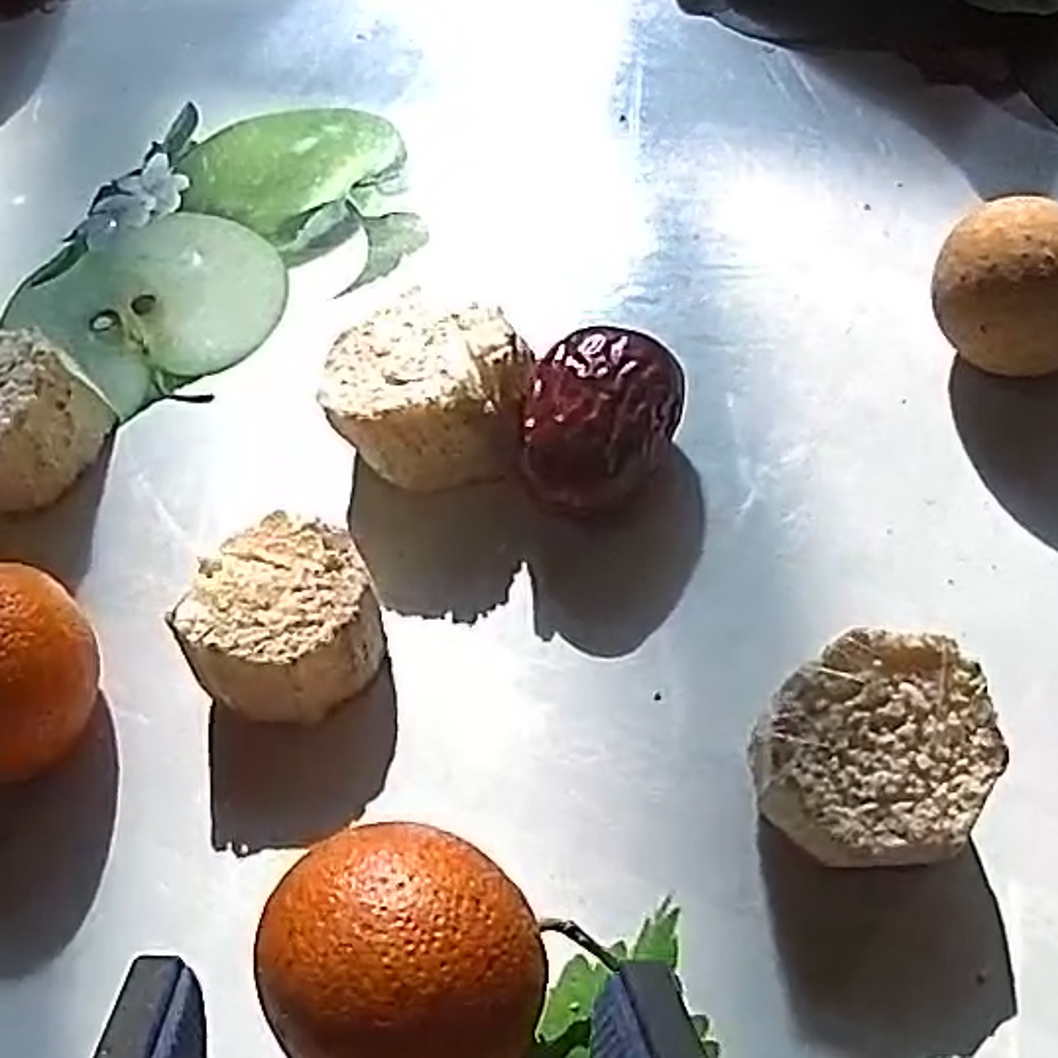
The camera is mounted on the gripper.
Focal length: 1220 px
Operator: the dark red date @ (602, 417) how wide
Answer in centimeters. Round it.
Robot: 2 centimeters
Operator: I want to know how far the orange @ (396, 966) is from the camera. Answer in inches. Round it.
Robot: 5 inches
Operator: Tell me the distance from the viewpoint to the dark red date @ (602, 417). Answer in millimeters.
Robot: 154 millimeters
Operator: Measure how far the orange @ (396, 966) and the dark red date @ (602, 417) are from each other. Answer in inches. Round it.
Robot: 3 inches
